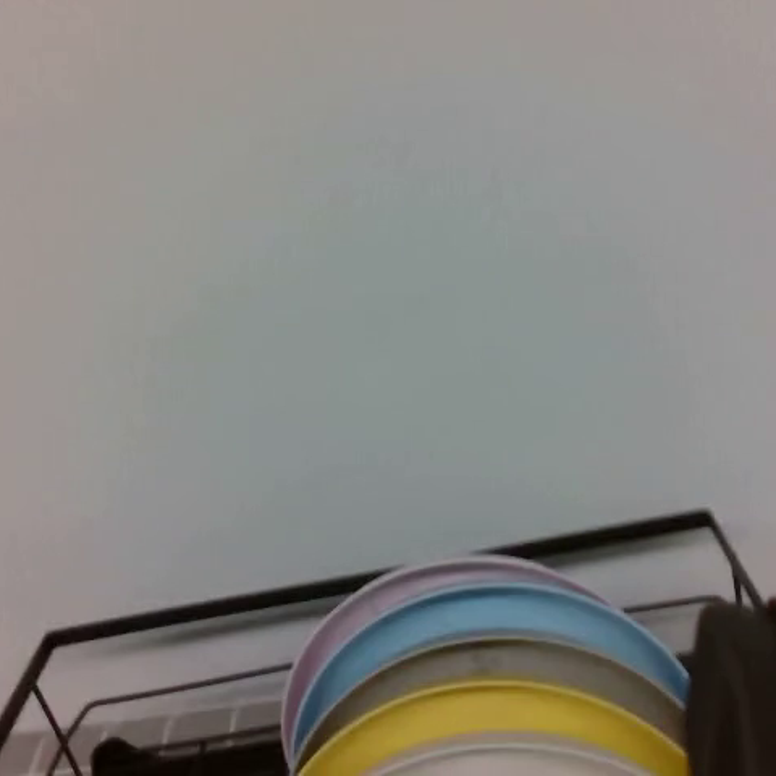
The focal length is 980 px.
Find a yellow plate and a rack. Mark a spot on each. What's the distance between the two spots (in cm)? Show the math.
Yellow plate: pixel (469, 707), depth ≈ 35.2 cm
Rack: pixel (610, 540), depth ≈ 58.9 cm
Difference in the image plane ≈ 11.1 cm
Depth difference = 58.9 - 35.2 = 23.7 cm
Distance = sqrt(difference in the image plane^2 + depth difference^2) = sqrt(11.1^2 + 23.7^2) = 26.2 cm
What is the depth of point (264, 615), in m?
0.651
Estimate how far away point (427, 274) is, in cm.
52.4
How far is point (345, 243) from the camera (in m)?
0.516
